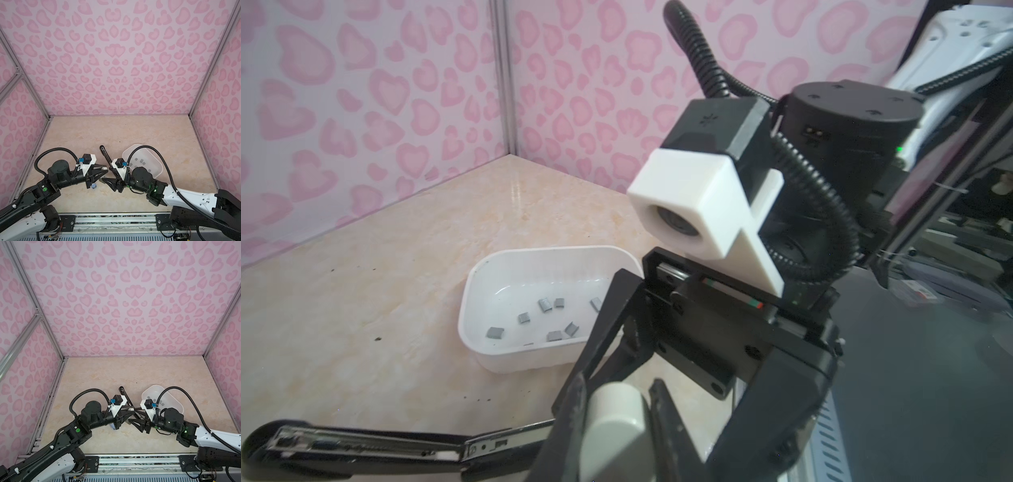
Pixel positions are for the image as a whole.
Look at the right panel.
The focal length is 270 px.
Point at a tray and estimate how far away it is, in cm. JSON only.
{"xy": [525, 361], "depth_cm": 31.7}
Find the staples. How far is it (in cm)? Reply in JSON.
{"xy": [544, 304], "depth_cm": 41.7}
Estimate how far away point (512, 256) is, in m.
0.413
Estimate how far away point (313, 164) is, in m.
0.461
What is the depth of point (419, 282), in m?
0.425
